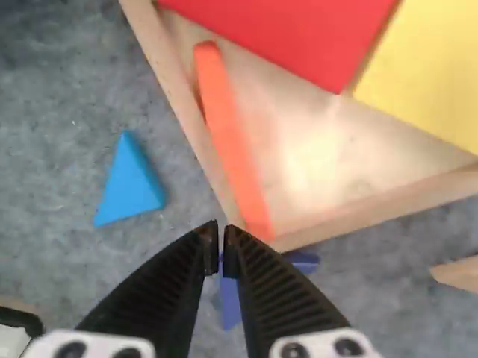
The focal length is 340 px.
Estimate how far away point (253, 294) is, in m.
0.09
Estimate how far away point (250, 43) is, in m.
0.12
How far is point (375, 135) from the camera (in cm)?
13.8
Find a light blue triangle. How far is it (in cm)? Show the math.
Location: (133, 192)
Opposite edges: (108, 177), (165, 195)
Apparent size = √((165 − 108)² + (195 − 177)²) = 60 px
Physical size ≈ 2.4 cm
Depth = focal length × physical size / apparent size = 340 × 2.4 / 60 = 13.6 cm
